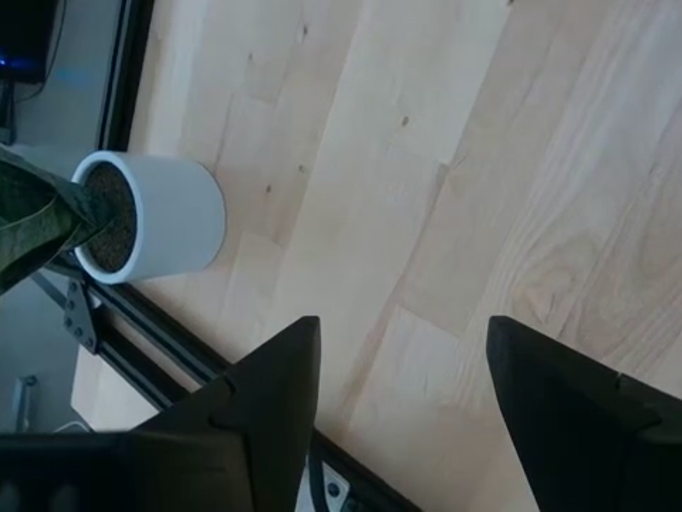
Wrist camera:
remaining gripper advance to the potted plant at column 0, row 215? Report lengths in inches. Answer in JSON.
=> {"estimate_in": 5.5}
